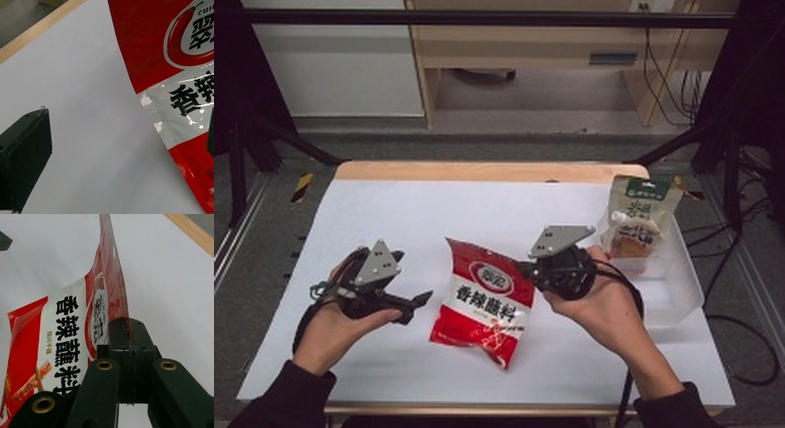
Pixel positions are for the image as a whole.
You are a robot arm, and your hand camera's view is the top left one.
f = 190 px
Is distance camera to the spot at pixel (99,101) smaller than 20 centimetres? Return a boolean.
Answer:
false
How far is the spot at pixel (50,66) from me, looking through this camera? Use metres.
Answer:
Looks like 0.334 metres.
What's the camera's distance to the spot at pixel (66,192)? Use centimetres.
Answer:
Estimated at 20.7 centimetres.
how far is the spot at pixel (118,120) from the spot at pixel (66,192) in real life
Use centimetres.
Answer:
Estimated: 10.1 centimetres.
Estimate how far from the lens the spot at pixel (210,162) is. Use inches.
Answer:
It's about 6.7 inches away.
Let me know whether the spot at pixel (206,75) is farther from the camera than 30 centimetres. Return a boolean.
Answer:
false
